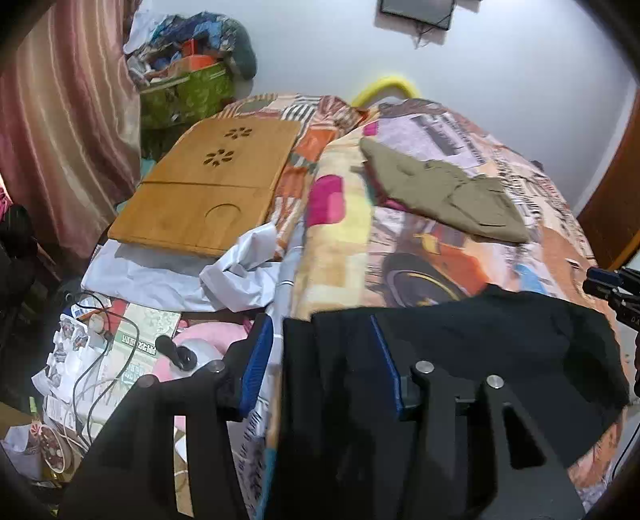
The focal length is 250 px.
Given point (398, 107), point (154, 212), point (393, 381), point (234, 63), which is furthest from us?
point (234, 63)

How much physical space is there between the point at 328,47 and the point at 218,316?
150.3cm

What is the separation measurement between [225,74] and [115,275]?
4.418ft

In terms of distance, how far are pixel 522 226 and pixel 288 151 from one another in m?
0.54

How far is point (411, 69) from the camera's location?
1063 millimetres

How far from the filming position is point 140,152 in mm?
1025

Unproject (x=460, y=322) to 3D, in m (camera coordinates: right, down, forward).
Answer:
(0.130, 0.059, 0.197)

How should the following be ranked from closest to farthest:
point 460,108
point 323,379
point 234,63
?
point 323,379, point 234,63, point 460,108

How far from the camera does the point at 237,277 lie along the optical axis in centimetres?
32.2

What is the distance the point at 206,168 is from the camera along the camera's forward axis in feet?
1.58

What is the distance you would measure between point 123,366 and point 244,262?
307 mm

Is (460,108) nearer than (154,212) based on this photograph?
No

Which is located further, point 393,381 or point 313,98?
point 313,98

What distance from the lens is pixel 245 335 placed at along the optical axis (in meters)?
0.34

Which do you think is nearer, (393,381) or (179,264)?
(393,381)

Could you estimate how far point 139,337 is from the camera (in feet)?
1.10

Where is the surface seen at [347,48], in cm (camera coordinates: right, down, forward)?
(15.6, -122.7, 102.7)

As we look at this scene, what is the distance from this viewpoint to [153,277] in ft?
1.32

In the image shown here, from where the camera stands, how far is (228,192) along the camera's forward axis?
1.443ft

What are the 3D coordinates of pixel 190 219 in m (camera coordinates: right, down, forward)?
(-0.232, -0.072, 0.394)

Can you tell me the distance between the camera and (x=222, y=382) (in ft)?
0.23

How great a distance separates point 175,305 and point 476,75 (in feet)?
5.96

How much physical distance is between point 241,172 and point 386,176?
297 mm
